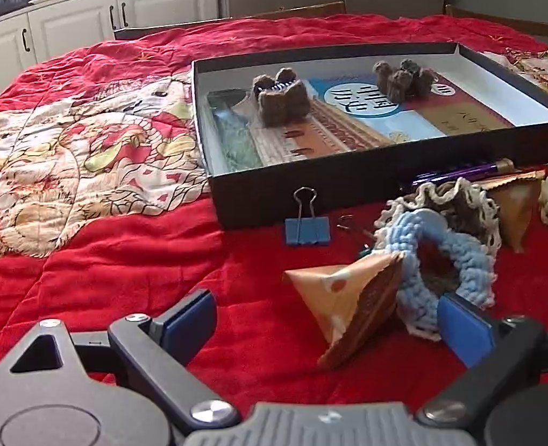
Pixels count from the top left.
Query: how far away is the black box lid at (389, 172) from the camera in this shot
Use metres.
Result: 0.242 m
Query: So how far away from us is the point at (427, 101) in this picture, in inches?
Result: 14.1 in
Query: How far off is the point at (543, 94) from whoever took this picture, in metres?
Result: 0.306 m
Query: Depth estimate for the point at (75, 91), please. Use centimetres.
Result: 44.9 cm
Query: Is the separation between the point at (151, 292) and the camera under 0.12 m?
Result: no
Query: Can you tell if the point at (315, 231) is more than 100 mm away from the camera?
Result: yes
